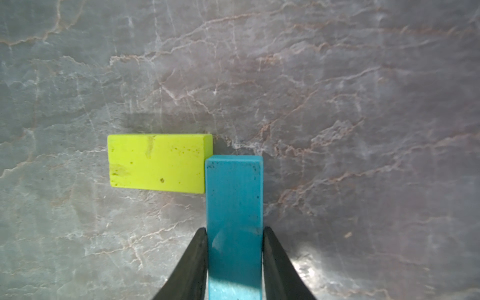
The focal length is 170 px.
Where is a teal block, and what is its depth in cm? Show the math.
Position in the image: (234, 174)
Endpoints: (206, 227), (262, 227)
Size in pixels = 262 - 206 = 56 px
True size: about 2.9 cm
Distance = focal length * true size / size in pixels = 170 * 2.9 / 56 = 8.8 cm
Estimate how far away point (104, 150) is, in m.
0.118
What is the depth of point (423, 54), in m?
0.079
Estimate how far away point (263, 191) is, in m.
0.098
